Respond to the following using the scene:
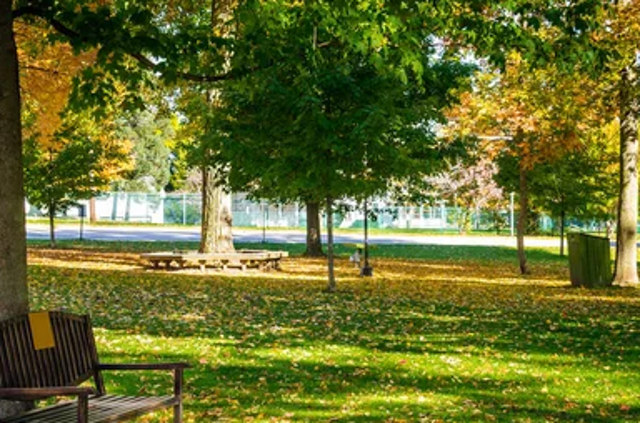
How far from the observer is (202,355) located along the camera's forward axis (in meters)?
11.8

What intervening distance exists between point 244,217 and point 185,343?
64248mm

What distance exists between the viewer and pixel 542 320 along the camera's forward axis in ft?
53.5

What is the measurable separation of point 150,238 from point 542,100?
1184 inches

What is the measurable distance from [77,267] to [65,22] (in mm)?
20258

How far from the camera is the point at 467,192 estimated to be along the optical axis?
36.7m

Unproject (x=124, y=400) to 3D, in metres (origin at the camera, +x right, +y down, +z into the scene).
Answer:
(-1.32, 1.28, 6.55)

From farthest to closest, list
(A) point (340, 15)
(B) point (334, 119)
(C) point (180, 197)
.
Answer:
(C) point (180, 197), (B) point (334, 119), (A) point (340, 15)

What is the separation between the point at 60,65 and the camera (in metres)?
24.6

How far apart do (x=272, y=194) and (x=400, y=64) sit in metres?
15.5

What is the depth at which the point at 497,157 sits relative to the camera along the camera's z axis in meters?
28.4

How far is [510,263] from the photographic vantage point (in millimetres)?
33717

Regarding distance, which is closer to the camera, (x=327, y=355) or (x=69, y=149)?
(x=327, y=355)

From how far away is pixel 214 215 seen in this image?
28527mm

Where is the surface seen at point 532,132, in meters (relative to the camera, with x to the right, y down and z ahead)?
(5.23, -1.95, 24.37)

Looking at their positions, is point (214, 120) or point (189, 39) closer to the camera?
point (189, 39)

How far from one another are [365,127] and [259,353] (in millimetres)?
8165

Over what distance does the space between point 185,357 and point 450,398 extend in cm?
361

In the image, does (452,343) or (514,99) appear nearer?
(452,343)

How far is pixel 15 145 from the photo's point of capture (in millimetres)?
6019

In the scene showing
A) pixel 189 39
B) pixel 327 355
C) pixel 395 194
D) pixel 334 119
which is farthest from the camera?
pixel 395 194

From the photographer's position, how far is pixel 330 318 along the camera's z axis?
16001mm

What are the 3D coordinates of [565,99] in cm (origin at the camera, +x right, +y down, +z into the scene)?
(556, -254, 2242)
